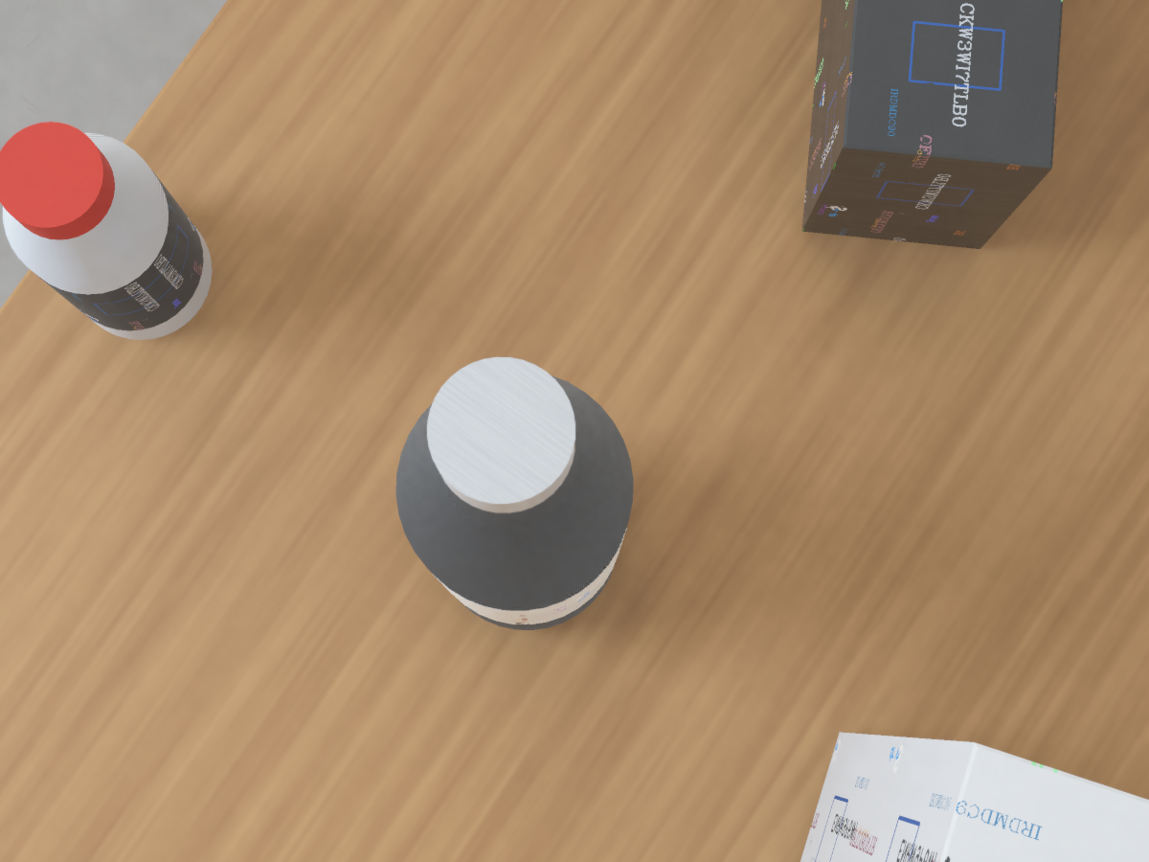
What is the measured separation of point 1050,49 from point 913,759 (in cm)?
21.1

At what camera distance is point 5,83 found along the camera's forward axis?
4.543 feet

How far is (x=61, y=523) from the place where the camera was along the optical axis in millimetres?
594

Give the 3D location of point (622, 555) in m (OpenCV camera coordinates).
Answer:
(0.016, 0.041, 0.593)

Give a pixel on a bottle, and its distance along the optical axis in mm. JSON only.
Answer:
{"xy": [515, 493], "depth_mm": 364}

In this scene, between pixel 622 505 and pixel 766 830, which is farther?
pixel 766 830

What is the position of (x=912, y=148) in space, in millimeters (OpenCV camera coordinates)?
(96, -80, 518)

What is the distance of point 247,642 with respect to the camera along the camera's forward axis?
58.8cm

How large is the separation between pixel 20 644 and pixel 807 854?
26.1 cm

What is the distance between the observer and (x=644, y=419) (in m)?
0.600

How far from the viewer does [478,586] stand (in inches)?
17.55

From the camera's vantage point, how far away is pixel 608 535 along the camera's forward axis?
0.447 metres

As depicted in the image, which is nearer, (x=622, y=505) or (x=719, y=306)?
(x=622, y=505)

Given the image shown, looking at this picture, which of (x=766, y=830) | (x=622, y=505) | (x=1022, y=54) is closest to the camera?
(x=622, y=505)

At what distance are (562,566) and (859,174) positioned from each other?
174mm

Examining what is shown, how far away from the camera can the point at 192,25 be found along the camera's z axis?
4.568 ft

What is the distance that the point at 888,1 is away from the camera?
20.65 inches

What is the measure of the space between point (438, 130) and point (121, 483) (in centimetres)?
15.8
